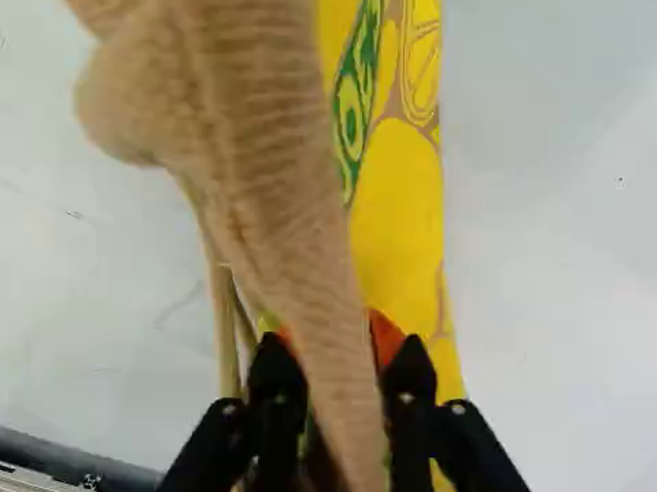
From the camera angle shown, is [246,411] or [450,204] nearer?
[246,411]

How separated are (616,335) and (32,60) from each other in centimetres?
69.6

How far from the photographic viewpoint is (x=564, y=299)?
0.385 meters

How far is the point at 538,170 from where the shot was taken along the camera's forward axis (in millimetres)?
329

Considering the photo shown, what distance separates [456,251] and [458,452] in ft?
0.915

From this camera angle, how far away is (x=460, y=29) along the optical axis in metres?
0.286

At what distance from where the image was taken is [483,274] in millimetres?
371

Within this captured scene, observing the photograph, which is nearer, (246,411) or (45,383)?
(246,411)

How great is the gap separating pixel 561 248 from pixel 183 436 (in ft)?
1.821

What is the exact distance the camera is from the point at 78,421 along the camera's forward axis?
0.446 m

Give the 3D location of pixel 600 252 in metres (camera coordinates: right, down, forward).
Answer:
(0.312, 0.008, 0.363)

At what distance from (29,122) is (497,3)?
0.421m

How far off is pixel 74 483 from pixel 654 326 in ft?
2.845

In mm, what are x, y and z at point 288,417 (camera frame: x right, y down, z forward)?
(-15, 63, 117)

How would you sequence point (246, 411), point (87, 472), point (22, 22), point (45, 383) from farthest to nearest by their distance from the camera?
1. point (87, 472)
2. point (45, 383)
3. point (22, 22)
4. point (246, 411)

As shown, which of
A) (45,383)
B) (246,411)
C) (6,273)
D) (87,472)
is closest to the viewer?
(246,411)

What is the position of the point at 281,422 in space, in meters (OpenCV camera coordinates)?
(-0.017, 0.064, 0.115)

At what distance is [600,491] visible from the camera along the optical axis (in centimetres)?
53.4

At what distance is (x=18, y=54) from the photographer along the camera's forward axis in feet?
0.951

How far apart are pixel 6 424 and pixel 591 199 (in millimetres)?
794

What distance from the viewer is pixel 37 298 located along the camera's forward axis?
14.76 inches

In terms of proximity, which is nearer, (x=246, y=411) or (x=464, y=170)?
(x=246, y=411)

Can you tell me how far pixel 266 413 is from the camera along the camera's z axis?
119 millimetres
